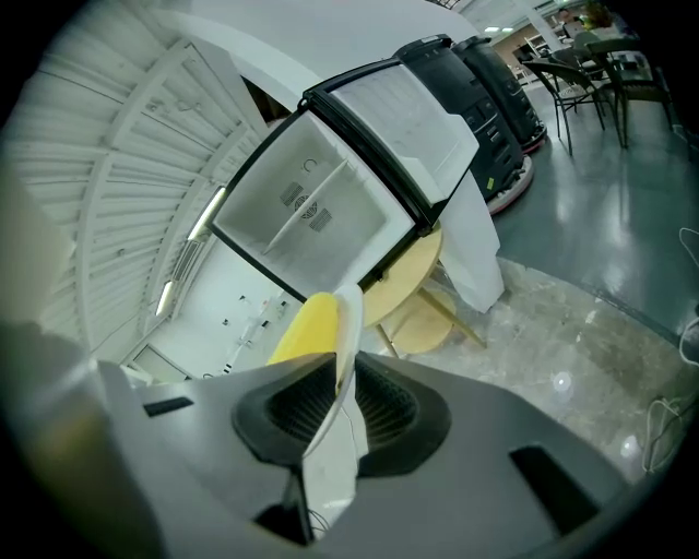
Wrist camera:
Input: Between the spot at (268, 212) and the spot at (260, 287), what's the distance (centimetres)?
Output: The spot at (260, 287) lies at a distance from the spot at (268, 212) of about 373 centimetres.
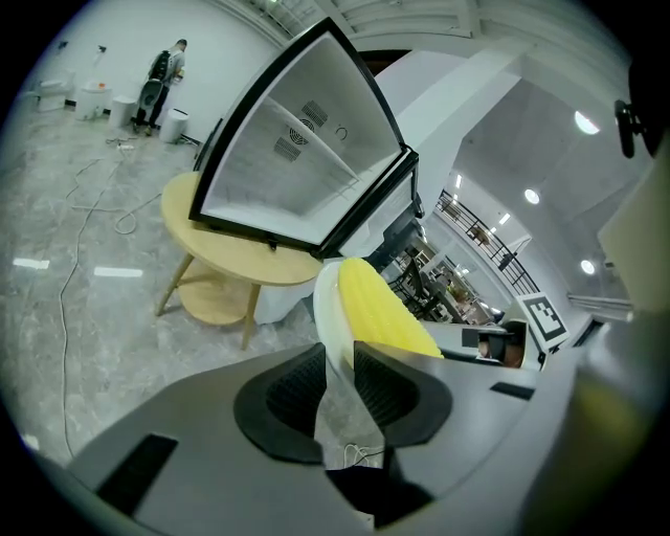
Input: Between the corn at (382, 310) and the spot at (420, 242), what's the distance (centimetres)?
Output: The spot at (420, 242) lies at a distance from the corn at (382, 310) of about 592 centimetres.
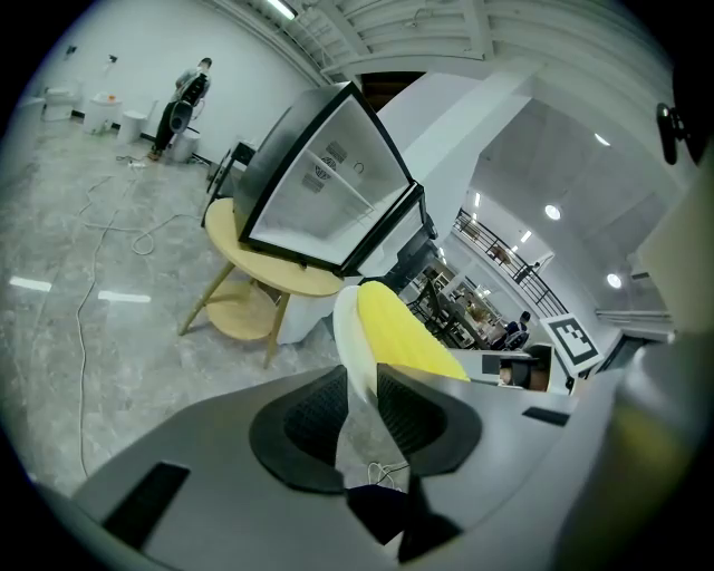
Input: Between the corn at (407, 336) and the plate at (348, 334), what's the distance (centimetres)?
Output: The plate at (348, 334) lies at a distance from the corn at (407, 336) of about 5 centimetres.
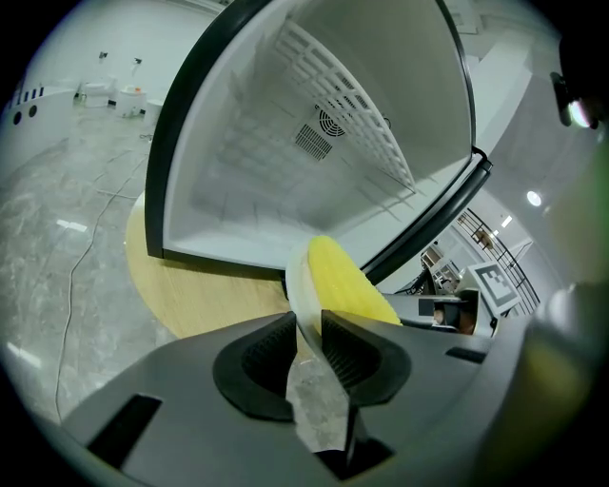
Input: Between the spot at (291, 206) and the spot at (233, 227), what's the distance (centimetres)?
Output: The spot at (233, 227) lies at a distance from the spot at (291, 206) of about 21 centimetres.
